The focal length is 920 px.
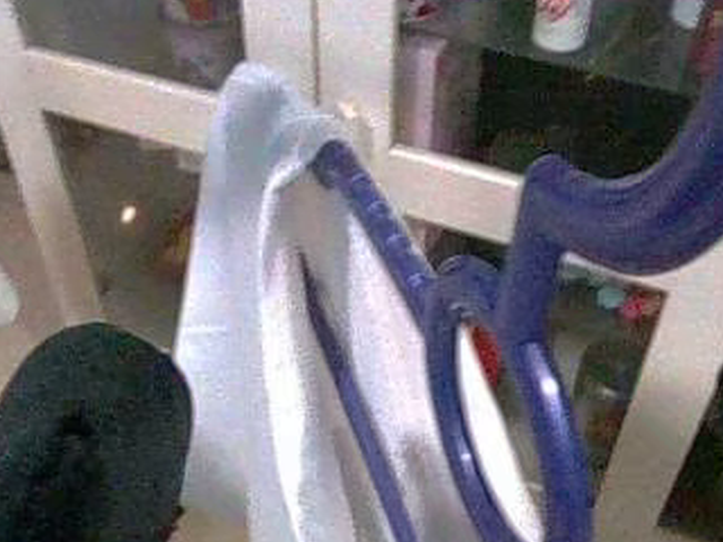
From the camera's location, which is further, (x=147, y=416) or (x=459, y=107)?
(x=459, y=107)

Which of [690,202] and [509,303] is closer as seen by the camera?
[690,202]

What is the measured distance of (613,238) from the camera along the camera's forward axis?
0.073 metres

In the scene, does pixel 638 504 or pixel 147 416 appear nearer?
pixel 147 416

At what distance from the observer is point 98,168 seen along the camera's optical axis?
96.0 cm

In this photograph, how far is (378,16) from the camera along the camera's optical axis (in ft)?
2.178

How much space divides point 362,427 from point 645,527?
83.0cm

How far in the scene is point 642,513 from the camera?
90.6cm

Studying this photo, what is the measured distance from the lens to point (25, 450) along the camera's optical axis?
0.072m

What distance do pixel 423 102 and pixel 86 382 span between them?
26.60 inches

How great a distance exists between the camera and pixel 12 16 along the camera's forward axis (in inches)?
32.56

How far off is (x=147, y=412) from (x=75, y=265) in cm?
98.4

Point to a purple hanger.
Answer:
(554,427)

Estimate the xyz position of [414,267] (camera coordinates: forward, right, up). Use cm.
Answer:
(14.6, 0.8, 0.0)

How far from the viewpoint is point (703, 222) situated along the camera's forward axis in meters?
0.065

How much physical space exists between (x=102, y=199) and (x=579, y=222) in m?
0.957

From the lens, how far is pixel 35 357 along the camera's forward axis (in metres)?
0.088

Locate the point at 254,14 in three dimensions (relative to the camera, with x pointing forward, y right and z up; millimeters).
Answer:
(705, -82, 195)
